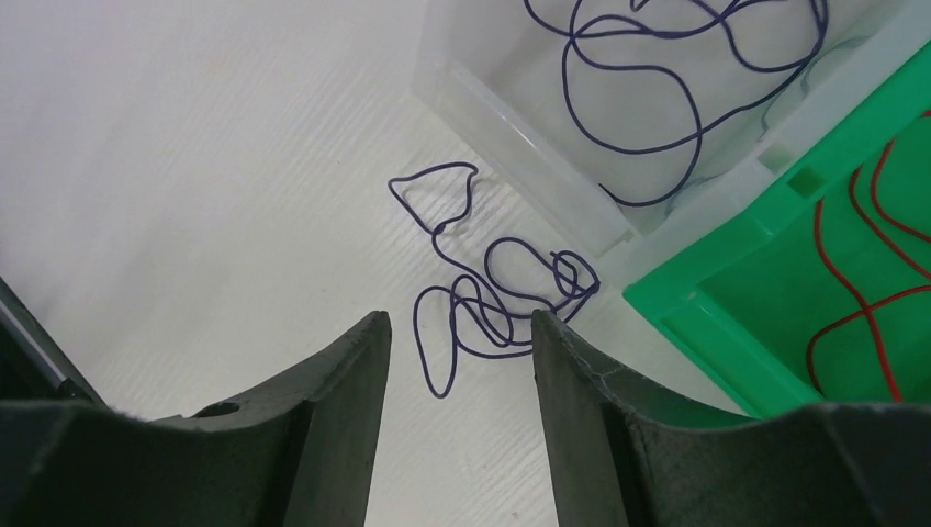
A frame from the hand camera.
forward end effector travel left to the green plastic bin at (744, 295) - 3.4 cm
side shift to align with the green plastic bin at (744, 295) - 12.0 cm right
